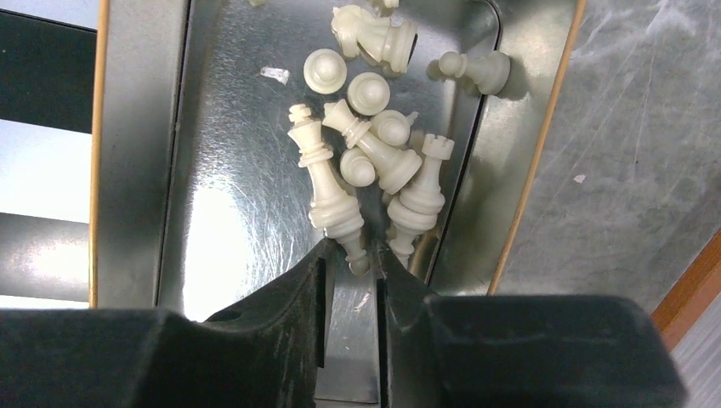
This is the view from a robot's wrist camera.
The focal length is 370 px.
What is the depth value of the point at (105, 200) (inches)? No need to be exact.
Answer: 4 in.
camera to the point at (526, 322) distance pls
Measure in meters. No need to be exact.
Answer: 0.03 m.
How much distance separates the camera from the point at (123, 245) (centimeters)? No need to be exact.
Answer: 12 cm.
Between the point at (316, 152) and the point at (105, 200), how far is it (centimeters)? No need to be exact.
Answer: 7 cm.
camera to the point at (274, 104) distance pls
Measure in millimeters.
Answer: 141 mm.
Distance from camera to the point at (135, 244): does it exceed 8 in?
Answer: Nope.
